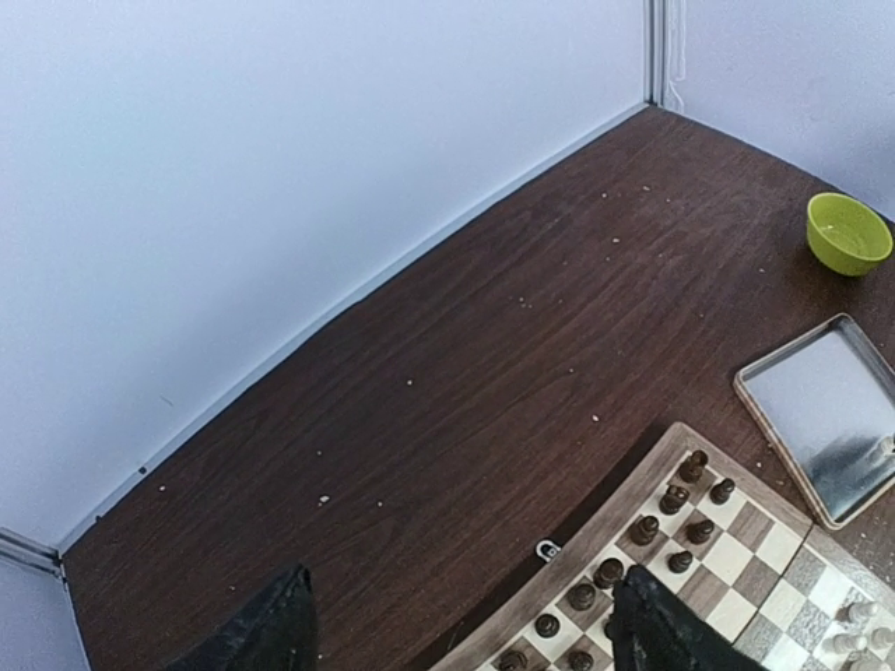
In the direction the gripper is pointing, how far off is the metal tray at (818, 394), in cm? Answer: ~24.3 cm.
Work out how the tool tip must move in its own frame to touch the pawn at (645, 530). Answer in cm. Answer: 12.0 cm right, 13.7 cm down, 14.4 cm forward.
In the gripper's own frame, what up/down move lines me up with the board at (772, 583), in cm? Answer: 17.2 cm down.
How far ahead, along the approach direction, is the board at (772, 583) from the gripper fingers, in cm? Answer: ~10.6 cm.
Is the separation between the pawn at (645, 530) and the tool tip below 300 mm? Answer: Yes.
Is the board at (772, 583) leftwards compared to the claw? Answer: No.
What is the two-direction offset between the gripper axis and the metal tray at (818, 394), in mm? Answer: 330 mm right, 96 mm down.
